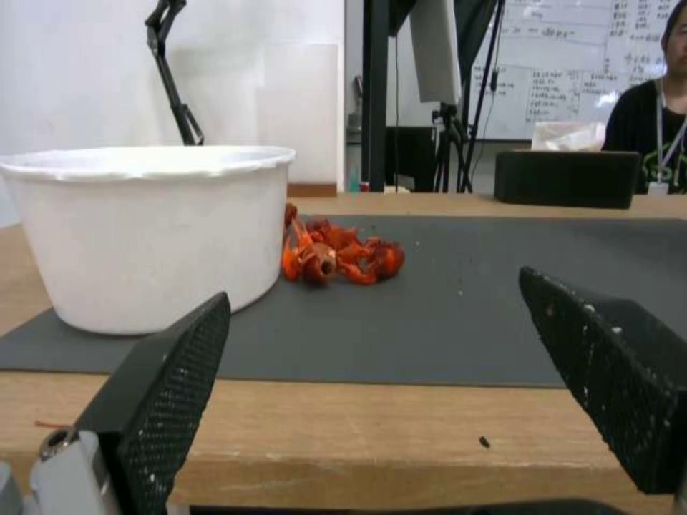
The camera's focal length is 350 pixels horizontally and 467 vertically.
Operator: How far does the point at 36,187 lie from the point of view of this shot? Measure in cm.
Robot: I'd estimate 20.7 centimeters.
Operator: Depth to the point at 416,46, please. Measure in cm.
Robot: That's 145.2 centimeters.
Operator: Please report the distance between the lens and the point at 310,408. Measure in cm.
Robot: Roughly 18.7 centimeters from the viewpoint.
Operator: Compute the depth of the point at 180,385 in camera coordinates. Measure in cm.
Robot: About 8.4 centimeters.
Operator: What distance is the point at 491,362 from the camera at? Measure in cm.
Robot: Looks like 21.9 centimeters.
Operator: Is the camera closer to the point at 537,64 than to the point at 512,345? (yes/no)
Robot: no
